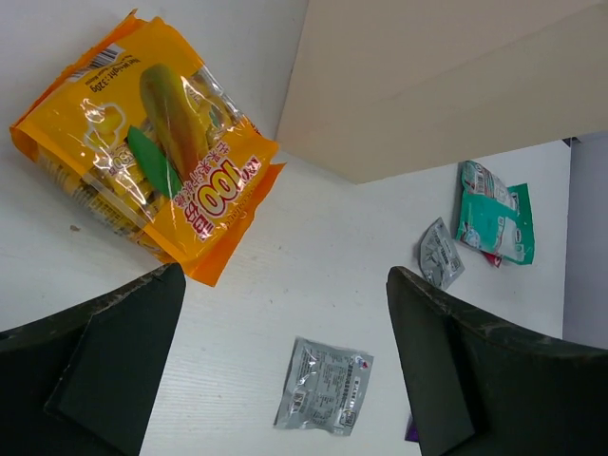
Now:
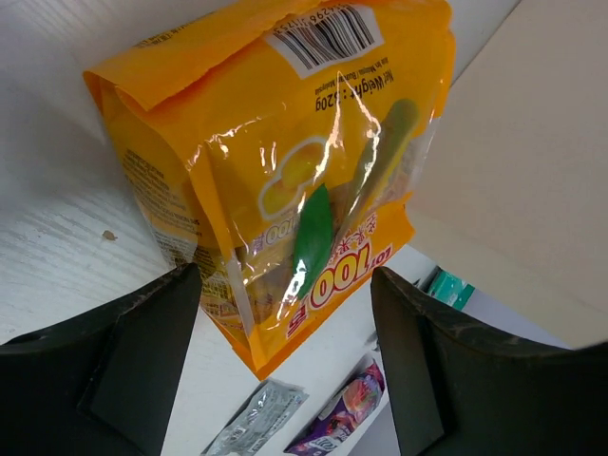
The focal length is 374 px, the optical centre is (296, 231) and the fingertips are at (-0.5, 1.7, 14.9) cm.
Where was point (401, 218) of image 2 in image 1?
[259, 140]
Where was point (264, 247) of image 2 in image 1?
[116, 171]
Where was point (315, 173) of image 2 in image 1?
[121, 121]
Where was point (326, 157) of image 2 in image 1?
[121, 111]
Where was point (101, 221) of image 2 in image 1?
[64, 220]
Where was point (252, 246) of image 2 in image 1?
[104, 170]
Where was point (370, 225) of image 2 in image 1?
[224, 149]
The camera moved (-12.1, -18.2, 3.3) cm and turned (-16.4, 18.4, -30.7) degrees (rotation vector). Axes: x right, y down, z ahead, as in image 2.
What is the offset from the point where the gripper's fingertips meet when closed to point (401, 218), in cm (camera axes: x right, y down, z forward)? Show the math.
Same point in image 1: (259, 140)
Lens distortion: small
With the camera's turn undone = (259, 140) rotated by (16.4, -18.4, 30.7) degrees = (219, -36)
Disparity in y = -36 - 218 = -254 px
Pixels from centre = -36 - 231 = -267 px
Depth = (focal length * move down - pixels from centre * move ahead) / disparity = (374 * (-18.2) - (-267) * 3.3) / (-254) = (-6806.8 - (-881.1)) / (-254) = -5925.7 / (-254) = 23.3 cm
Right of the camera = (x - centre x) * depth / focal length = (401 - 296) * 23.3 / 374 = 6.5 cm
Down from the camera = (y - centre y) * depth / focal length = (218 - 231) * 23.3 / 374 = -0.8 cm
Offset = (right, down, depth) - fingertips = (6.5, -0.8, 23.3) - (-0.5, 1.7, 14.9) = (7.0, -2.5, 8.4) cm
Would the fingertips close on that exact spot? no
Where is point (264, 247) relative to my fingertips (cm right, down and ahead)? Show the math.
Same point in image 1: (116, 171)
Lens distortion: small
With the camera's turn undone = (116, 171) rotated by (16.4, -18.4, 30.7) degrees = (16, -139)
Disparity in y = -139 - 247 = -386 px
Pixels from centre = -139 - 231 = -370 px
Depth = (focal length * move down - pixels from centre * move ahead) / disparity = (374 * (-18.2) - (-370) * 3.3) / (-386) = (-6806.8 - (-1221)) / (-386) = -5585.8 / (-386) = 14.5 cm
Right of the camera = (x - centre x) * depth / focal length = (264 - 296) * 14.5 / 374 = -1.2 cm
Down from the camera = (y - centre y) * depth / focal length = (247 - 231) * 14.5 / 374 = 0.6 cm
Offset = (right, down, depth) - fingertips = (-1.2, 0.6, 14.5) - (-0.5, 1.7, 14.9) = (-0.7, -1.1, -0.4) cm
Would the fingertips close on that exact spot? maybe
